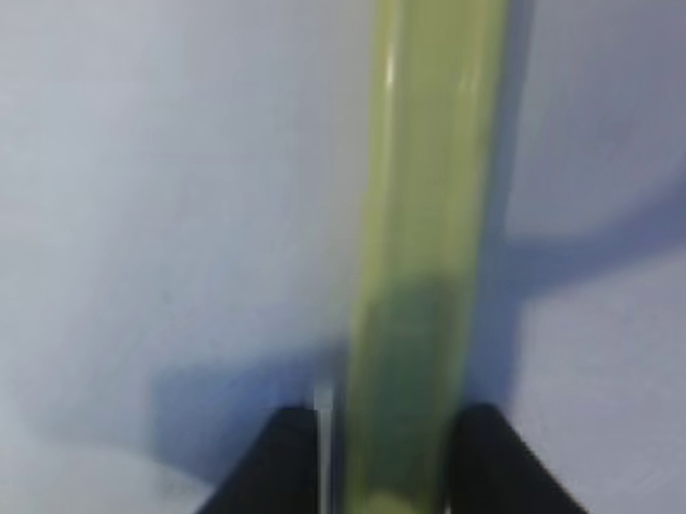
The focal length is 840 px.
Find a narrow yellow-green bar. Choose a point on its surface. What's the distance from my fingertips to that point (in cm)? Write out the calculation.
Where the fingertips would meet: pixel (384, 467), depth ≈ 12.0 cm
Narrow yellow-green bar: pixel (420, 205), depth ≈ 10.1 cm
Forward = object depth − fingertip depth = 10.1 − 12.0 = -1.9 cm
Right of the fingertips ≈ 0.4 cm
Down from the fingertips ≈ -3.7 cm
Distance = √(forward² + right² + down²) = √((-1.9)² + 0.4² + (-3.7)²) = 4.2 cm
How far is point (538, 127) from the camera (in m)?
0.10
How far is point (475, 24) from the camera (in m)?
0.10
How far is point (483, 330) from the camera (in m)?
0.11
